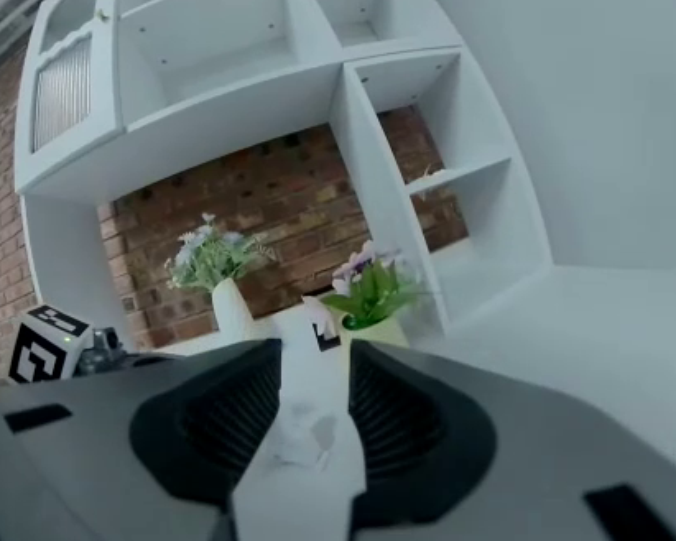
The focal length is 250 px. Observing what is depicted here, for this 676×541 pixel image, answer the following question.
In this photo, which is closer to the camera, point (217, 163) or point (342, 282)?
point (342, 282)

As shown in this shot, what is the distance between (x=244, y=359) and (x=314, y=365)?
402mm

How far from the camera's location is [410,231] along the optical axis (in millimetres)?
397

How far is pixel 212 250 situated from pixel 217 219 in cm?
20.7

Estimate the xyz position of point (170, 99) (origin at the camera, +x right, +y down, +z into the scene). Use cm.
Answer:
(-46.1, -45.6, 48.1)

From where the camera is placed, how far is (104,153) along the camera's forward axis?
303 millimetres

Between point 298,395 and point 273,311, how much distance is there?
31.6 cm

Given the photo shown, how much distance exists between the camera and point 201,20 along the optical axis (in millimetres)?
345

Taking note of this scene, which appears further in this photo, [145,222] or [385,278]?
[145,222]

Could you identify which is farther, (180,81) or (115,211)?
(115,211)

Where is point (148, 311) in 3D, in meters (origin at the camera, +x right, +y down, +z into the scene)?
(-0.544, 0.144, 0.615)

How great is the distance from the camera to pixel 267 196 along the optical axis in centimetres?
63.1

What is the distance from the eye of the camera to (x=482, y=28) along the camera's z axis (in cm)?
39.6

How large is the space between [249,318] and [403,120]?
0.696 meters

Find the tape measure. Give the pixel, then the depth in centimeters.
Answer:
[296, 434], 30.4 centimeters

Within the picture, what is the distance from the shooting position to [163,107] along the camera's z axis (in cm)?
45.4

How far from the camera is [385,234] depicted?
1.678ft

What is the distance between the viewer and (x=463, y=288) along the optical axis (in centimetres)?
53.9
